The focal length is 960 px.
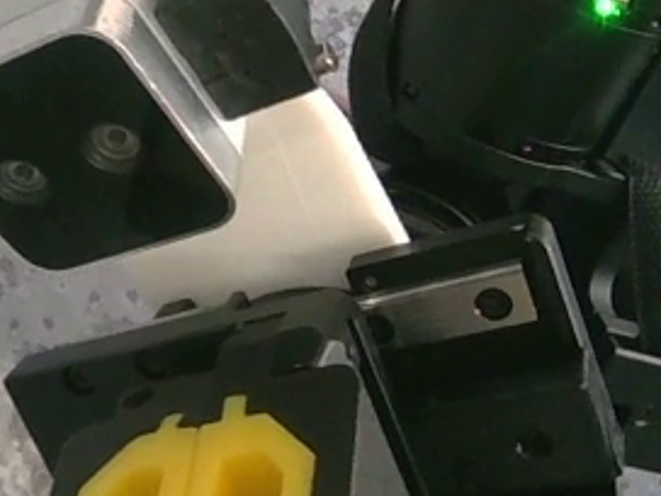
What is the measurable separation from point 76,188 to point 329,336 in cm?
4.5

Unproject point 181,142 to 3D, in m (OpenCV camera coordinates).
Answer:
(-0.022, -0.016, 0.139)

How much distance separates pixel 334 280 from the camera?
0.177 m

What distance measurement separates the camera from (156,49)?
13.4 centimetres

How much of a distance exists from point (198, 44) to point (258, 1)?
11 millimetres

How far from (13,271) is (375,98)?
2.138 ft

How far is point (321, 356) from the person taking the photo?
14.5 centimetres

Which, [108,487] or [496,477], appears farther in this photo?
[496,477]

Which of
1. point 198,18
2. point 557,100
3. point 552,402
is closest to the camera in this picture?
point 198,18

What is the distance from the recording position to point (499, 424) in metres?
0.161

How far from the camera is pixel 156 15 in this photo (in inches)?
5.28

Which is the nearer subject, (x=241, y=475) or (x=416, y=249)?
(x=241, y=475)

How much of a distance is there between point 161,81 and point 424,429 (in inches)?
2.87

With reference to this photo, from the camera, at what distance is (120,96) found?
0.133m

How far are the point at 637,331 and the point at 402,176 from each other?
67 mm

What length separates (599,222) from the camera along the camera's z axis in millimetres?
239

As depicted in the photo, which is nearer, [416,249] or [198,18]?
[198,18]

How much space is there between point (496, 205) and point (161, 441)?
11.4 centimetres

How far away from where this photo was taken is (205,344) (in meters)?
0.164

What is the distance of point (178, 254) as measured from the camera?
0.583ft

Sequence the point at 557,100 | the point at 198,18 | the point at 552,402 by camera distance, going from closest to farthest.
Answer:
the point at 198,18
the point at 552,402
the point at 557,100

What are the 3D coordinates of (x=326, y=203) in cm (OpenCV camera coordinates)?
(-0.1, -0.8, 16.6)

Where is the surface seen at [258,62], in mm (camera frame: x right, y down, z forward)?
(-11, -28, 140)
